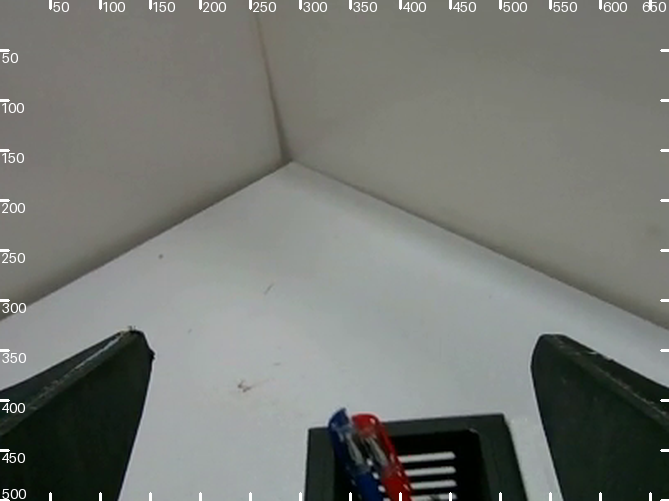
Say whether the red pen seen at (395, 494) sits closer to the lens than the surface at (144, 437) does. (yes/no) Yes.
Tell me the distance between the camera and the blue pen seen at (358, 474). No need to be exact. Roughly 334 mm.
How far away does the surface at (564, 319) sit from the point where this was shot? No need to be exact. Roughly 576 mm.
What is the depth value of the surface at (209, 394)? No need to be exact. Roughly 562 mm.
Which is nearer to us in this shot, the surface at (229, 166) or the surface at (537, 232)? The surface at (537, 232).
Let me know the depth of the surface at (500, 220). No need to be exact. Roughly 646 mm.
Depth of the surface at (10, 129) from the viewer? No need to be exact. Roughly 639 mm.
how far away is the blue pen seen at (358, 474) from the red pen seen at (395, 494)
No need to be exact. Roughly 23 mm.
